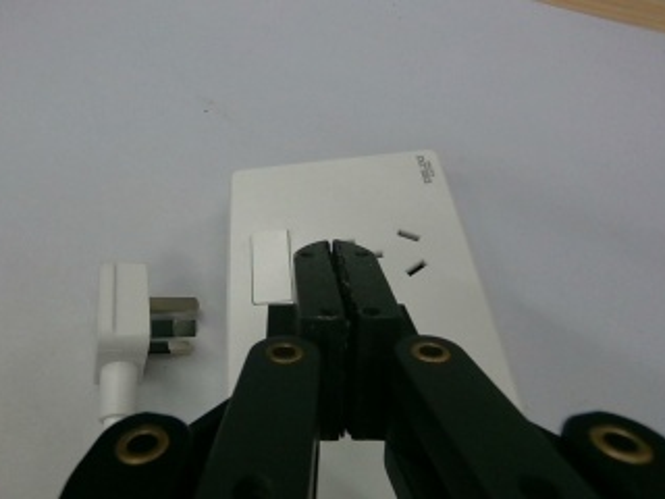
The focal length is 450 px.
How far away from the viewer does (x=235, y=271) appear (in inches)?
6.20

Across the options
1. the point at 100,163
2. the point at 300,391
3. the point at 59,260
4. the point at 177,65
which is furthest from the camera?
the point at 177,65

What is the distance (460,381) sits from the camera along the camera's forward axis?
0.065 meters

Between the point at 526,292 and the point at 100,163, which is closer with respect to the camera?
the point at 526,292

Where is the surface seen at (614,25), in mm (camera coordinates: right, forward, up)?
(159, 270, 127)

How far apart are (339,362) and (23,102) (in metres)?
0.275

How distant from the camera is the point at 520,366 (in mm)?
163

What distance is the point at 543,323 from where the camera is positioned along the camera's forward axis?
17.2cm

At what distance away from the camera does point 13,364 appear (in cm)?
16.4

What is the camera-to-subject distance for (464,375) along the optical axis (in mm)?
66

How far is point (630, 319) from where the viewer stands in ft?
0.565

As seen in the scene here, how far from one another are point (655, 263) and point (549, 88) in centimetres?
10.6

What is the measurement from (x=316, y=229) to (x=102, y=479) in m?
0.124

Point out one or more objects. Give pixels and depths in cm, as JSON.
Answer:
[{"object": "white plug", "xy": [123, 317], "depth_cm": 13.7}, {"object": "white table", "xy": [9, 125], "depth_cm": 24.0}, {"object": "white rocker switch", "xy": [275, 269], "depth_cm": 15.7}, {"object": "white power strip", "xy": [435, 219], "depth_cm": 16.7}]

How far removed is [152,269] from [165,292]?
14 mm

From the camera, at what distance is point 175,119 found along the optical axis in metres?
0.238

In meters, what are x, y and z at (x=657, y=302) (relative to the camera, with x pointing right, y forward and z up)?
(0.118, 0.175, -0.019)

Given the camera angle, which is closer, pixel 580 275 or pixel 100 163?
pixel 580 275
